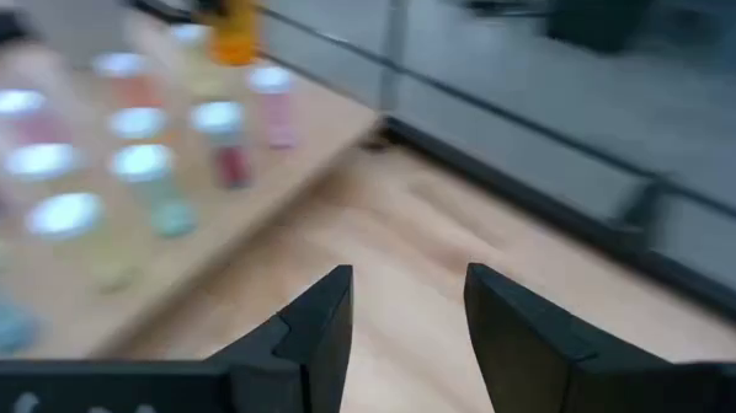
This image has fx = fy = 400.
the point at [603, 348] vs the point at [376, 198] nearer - The point at [603, 348].
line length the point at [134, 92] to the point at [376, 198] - 0.230 m.
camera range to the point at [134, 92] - 0.347 m.
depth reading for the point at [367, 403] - 0.252 m.
